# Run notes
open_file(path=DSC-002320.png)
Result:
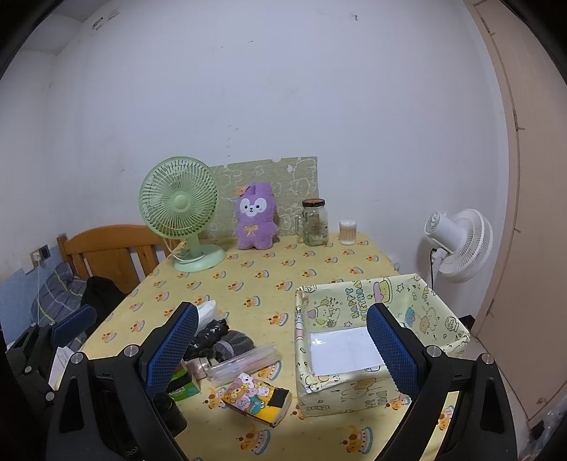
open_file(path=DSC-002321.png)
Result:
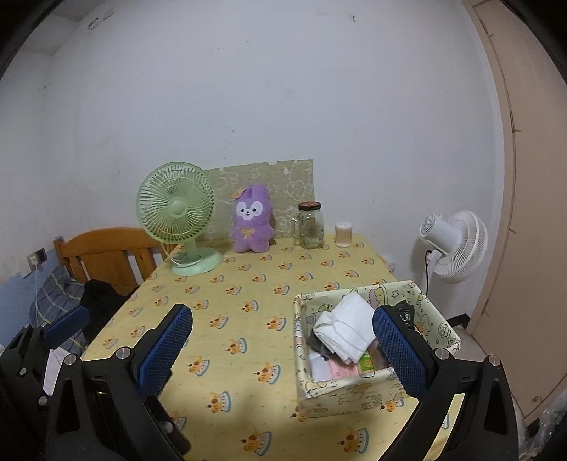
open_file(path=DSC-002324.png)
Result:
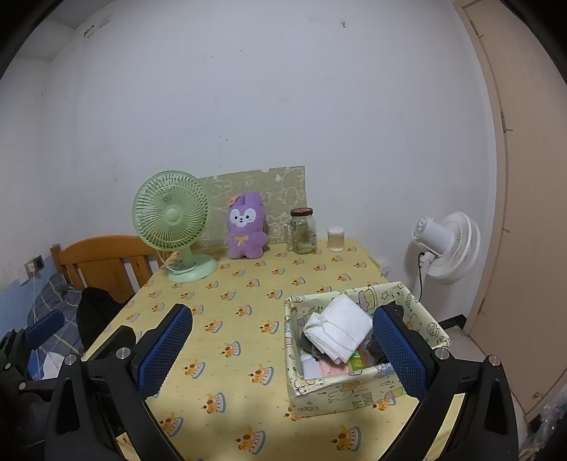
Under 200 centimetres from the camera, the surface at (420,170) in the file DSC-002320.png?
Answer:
yes
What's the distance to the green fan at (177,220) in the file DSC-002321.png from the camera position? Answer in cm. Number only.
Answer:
49.3
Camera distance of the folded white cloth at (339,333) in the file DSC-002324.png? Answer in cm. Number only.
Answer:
25.3
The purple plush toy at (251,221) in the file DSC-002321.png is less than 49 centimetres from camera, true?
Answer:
no
